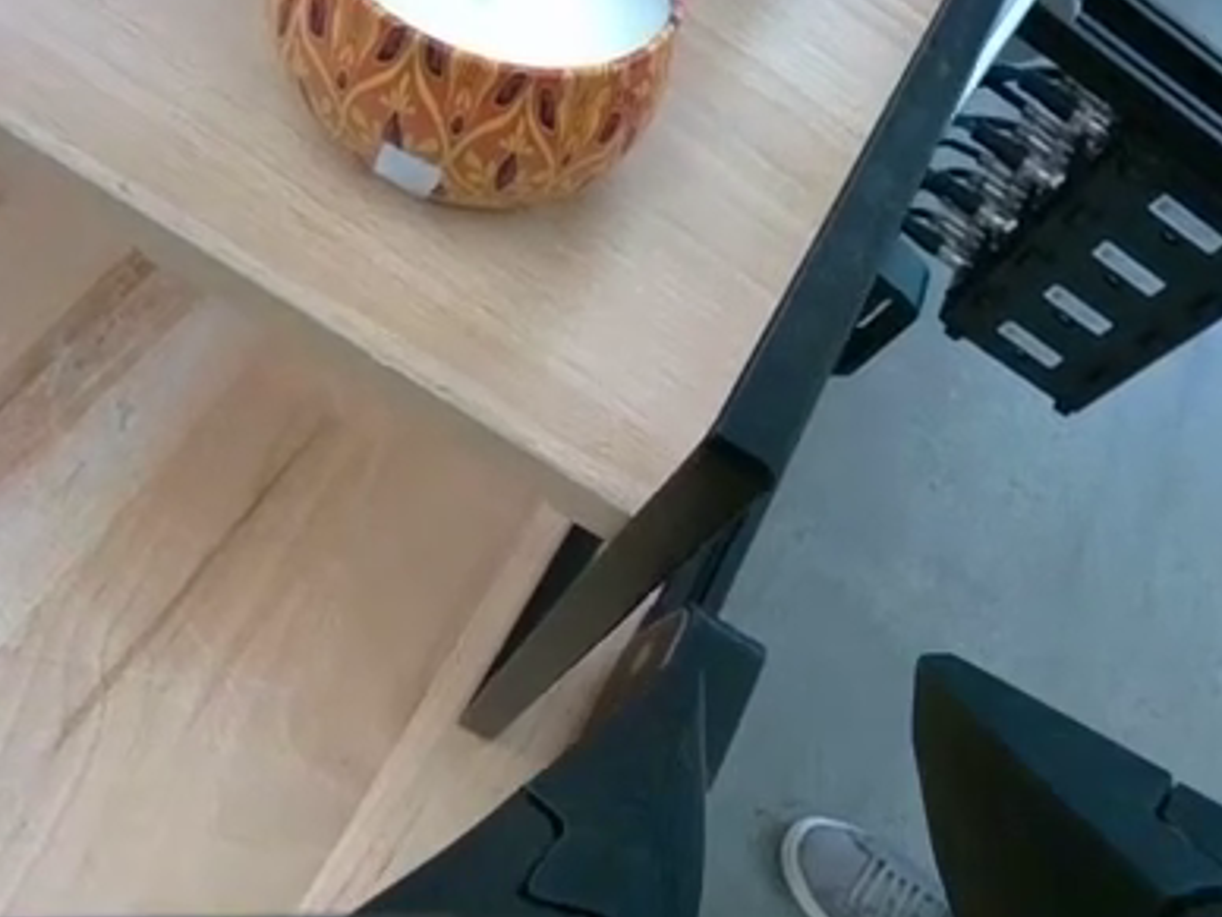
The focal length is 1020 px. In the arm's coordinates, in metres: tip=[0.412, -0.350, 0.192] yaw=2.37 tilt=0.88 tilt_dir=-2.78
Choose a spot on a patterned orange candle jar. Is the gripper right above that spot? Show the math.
Patterned orange candle jar: pixel (473, 61)
Spot straight below the gripper: (414, 865)
Gap right in the image ≈ -0.040 m, after correcting for the viewing angle (in raw pixels, the point is right of the landing spot)
Gap up in the image ≈ 0.087 m
Image right, in the arm's axes = (cos(yaw), sin(yaw)) = (cos(2.37), sin(2.37)) = (-0.717, 0.697)
Image up, in the arm's axes = (-sin(yaw), cos(yaw)) = (-0.697, -0.717)
Move = gap right × image right + gap up × image up = -0.040 × (-0.717, 0.697) + 0.087 × (-0.697, -0.717) = (-0.032, -0.090) m
Goal = tip + move = (0.412, -0.350) + (-0.032, -0.090) = (0.380, -0.440) m
Distance to move = √((-0.032)² + (-0.090)²) = 0.096 m
Lined up (within 0.02 m)? 0.096 ≥ 0.02, so no
